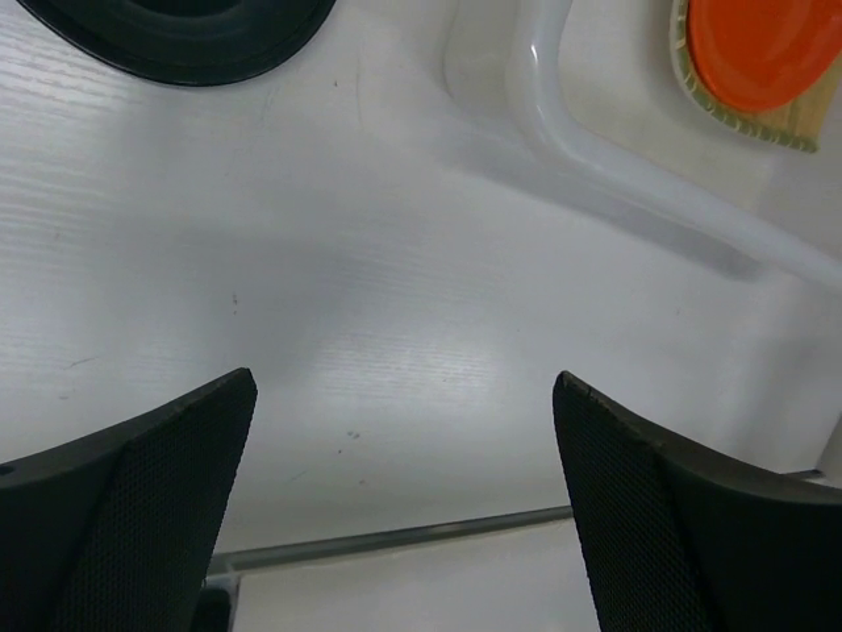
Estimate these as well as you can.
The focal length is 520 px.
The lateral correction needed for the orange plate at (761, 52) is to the right.
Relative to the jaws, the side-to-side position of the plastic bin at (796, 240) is 8 in right.
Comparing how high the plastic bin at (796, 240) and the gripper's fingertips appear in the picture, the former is higher.
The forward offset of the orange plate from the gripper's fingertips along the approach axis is 11 in.
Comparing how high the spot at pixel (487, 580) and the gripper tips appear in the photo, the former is lower.
